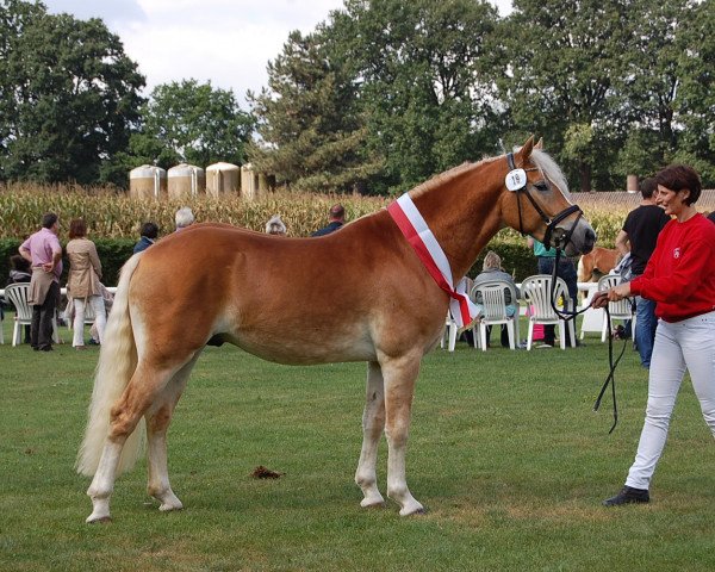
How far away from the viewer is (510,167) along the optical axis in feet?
23.4

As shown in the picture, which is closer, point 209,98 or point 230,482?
point 230,482

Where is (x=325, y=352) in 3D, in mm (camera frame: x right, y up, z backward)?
(-201, -421, -7004)

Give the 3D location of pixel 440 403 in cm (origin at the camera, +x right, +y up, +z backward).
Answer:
(87, -123, -1155)

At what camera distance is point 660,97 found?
223 feet

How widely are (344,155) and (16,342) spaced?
51.2 meters

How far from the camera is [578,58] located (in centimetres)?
6750

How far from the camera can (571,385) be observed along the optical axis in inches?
502

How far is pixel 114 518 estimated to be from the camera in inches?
267

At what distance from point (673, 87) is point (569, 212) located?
212ft

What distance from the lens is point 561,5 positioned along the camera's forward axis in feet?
227

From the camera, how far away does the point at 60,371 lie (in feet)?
48.5

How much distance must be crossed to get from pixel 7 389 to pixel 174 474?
18.6 feet

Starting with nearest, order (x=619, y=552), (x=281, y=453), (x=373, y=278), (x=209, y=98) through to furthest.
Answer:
(x=619, y=552), (x=373, y=278), (x=281, y=453), (x=209, y=98)

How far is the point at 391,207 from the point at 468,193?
0.52 metres

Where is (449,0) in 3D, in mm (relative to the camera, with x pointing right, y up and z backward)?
(6139, 18973, -73062)

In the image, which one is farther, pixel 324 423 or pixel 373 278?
pixel 324 423

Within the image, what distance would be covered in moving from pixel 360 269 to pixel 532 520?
1.87 m

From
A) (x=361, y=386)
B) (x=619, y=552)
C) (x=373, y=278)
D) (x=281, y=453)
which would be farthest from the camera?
(x=361, y=386)

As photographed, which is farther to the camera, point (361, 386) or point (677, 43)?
point (677, 43)

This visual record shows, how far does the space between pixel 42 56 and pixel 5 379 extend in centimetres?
5989

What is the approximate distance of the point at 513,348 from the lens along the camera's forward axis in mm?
17234

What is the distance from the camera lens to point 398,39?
7531 cm
